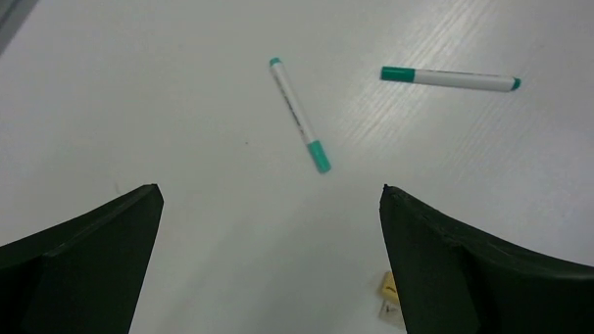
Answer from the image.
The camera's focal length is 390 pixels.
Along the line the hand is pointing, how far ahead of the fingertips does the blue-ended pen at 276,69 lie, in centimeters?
22.2

